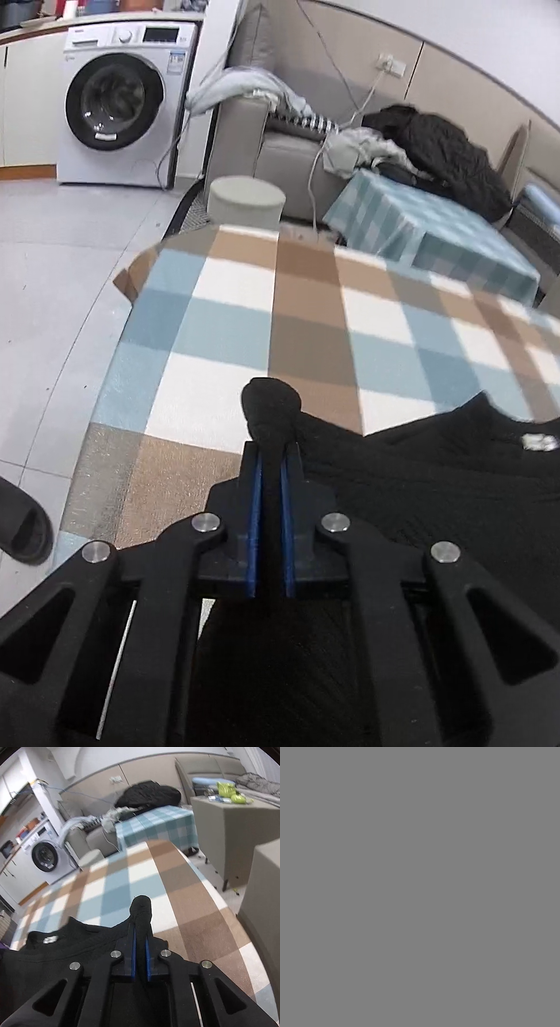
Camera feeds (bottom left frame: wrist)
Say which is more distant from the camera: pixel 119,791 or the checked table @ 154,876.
pixel 119,791
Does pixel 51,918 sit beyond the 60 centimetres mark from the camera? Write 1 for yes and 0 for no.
0
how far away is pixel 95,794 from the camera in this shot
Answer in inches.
about 71.8 inches
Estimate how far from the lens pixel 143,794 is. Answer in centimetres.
about 130.4 centimetres
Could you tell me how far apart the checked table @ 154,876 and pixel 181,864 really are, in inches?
about 2.6 inches
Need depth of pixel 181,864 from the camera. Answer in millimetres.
about 280 millimetres
